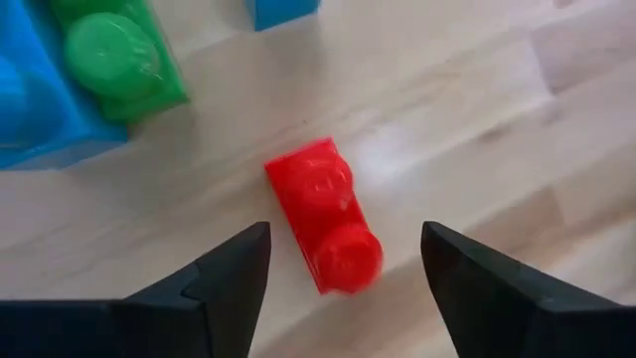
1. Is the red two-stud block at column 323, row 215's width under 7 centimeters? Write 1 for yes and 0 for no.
1
